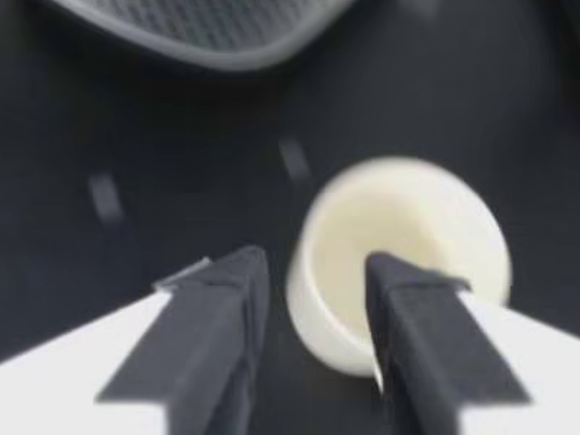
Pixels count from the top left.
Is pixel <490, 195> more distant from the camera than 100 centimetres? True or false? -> false
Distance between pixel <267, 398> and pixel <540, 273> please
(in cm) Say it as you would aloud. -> fifteen centimetres
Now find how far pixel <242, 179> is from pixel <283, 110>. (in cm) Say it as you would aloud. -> four centimetres
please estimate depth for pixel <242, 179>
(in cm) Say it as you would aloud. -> forty-four centimetres
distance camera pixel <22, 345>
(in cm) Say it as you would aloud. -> thirty-nine centimetres
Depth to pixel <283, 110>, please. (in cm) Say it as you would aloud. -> forty-five centimetres
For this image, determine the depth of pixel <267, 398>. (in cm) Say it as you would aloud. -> forty centimetres
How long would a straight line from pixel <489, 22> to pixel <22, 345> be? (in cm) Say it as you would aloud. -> twenty-nine centimetres
